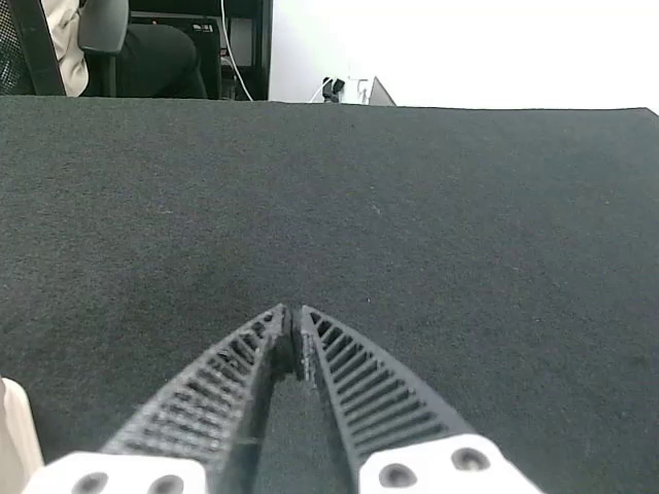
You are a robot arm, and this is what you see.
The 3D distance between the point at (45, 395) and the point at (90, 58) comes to 24.6 inches.
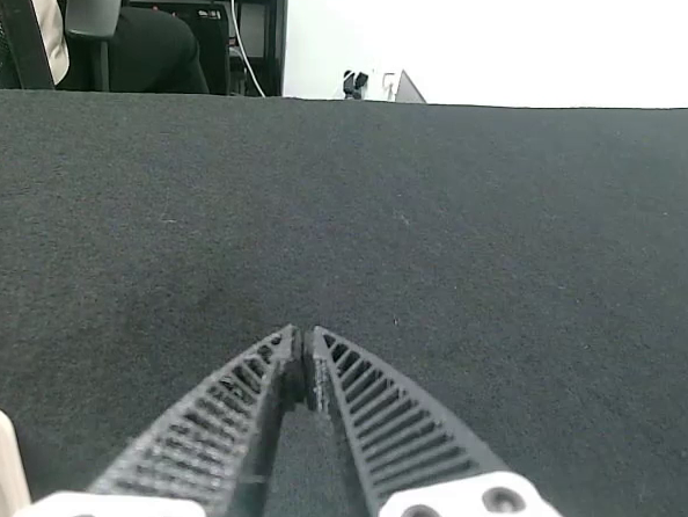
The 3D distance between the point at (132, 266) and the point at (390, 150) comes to 7.4 inches.
